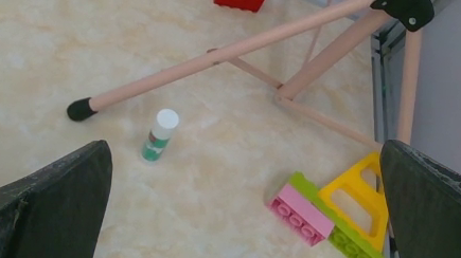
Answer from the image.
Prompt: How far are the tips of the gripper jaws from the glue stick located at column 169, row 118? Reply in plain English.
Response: The straight-line distance between the gripper tips and the glue stick located at column 169, row 118 is 25.8 centimetres.

